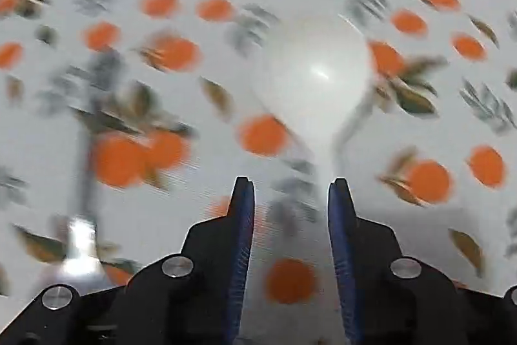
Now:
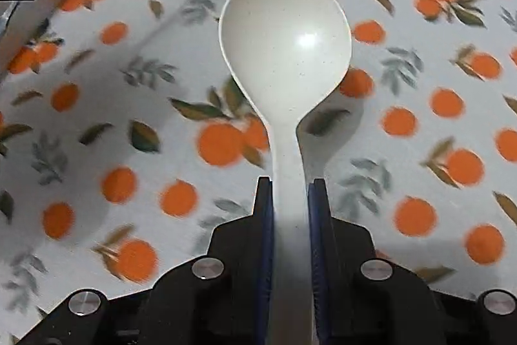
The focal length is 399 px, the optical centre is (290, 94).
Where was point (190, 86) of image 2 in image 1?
[40, 209]
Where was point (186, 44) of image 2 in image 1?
[40, 146]
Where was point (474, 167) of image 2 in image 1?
hidden
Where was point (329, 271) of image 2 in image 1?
on the gripper
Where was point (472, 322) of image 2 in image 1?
on the gripper
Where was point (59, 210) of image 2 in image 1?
out of view
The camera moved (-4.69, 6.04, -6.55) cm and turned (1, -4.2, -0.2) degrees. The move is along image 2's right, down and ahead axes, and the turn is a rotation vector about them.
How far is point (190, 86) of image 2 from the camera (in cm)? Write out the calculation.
Same point in image 1: (40, 209)
Lens distortion: too large to triangulate
Depth ≈ 22.6 cm
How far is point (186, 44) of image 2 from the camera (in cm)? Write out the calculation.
Same point in image 1: (40, 146)
Lens distortion: too large to triangulate
Depth ≈ 24.5 cm
